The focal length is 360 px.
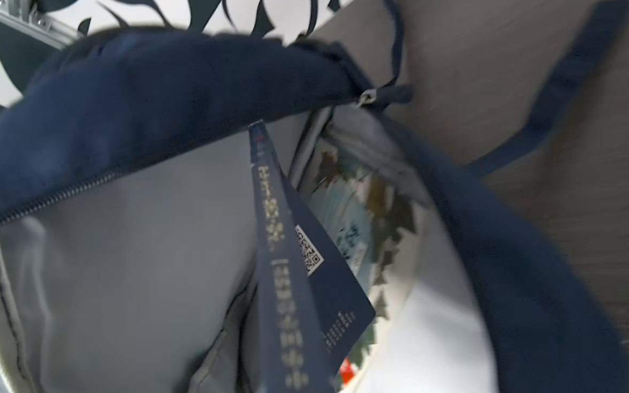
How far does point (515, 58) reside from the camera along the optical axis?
33.1 centimetres

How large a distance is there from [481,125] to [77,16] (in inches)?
29.63

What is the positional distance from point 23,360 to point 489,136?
0.355 meters

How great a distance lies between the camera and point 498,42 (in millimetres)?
350

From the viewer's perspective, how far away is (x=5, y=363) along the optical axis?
152mm

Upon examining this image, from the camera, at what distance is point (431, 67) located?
40.5 cm

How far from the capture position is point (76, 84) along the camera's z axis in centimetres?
15.2

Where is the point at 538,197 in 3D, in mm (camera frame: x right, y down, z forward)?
(168, 3, 279)

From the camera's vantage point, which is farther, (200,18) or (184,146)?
(200,18)

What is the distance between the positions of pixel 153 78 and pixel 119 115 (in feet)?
0.064

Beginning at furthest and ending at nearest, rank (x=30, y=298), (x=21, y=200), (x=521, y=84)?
(x=521, y=84), (x=30, y=298), (x=21, y=200)

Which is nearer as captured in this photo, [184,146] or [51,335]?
[184,146]

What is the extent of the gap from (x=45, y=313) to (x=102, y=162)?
0.090 m

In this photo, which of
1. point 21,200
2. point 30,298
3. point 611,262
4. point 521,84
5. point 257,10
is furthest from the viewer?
point 257,10

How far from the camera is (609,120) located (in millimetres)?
261

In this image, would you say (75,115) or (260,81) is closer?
(75,115)

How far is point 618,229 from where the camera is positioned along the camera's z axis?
23.4 cm

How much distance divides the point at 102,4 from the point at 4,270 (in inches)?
26.47

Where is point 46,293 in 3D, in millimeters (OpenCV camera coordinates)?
(-134, 46, 172)

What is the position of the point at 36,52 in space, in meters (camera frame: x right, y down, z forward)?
(-0.539, -0.256, 0.726)

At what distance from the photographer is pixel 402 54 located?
44.6 cm

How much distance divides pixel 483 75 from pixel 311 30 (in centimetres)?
39.2

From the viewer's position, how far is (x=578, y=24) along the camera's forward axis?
0.980ft
